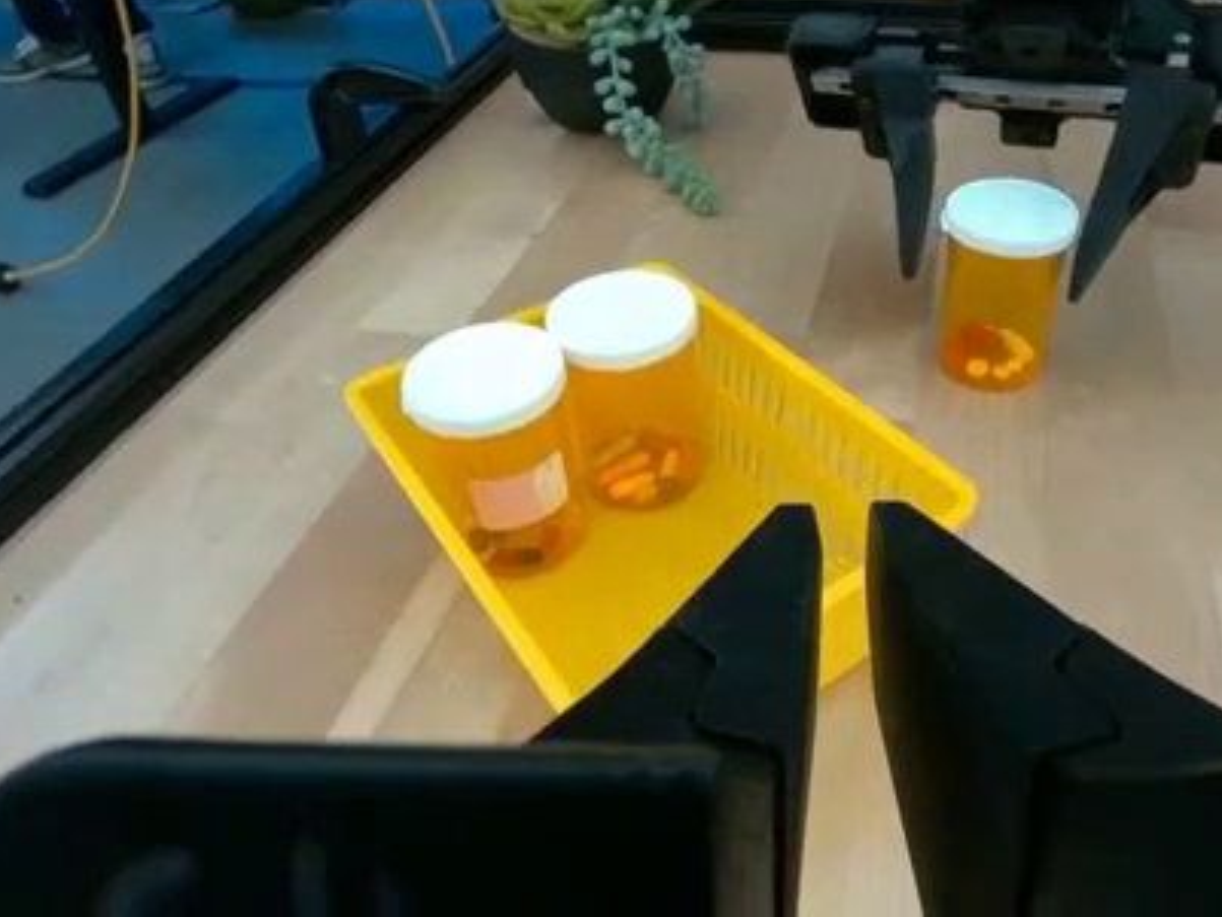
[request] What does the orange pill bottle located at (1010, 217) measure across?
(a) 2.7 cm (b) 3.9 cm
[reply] b
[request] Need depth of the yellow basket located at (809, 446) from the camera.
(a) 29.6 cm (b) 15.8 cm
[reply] a
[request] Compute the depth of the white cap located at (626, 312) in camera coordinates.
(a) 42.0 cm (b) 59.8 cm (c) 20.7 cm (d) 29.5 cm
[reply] d
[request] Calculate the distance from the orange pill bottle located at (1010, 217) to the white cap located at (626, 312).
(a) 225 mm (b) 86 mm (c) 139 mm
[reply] c
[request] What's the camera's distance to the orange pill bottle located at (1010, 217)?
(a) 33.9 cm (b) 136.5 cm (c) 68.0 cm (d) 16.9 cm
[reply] a
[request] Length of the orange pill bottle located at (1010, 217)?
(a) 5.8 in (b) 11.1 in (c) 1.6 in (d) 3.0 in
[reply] d
